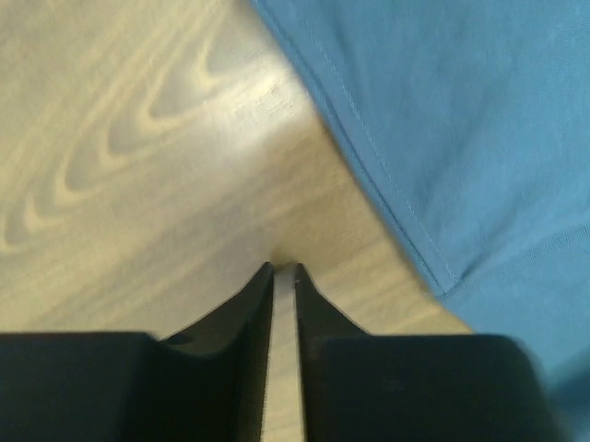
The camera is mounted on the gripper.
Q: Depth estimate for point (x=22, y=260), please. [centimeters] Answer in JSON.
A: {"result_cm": 16.4}
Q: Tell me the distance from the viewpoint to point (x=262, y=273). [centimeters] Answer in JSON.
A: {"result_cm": 12.9}
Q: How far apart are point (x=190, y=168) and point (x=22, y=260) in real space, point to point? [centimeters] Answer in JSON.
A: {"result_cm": 9.6}
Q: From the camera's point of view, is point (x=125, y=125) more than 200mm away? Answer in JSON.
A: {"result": false}
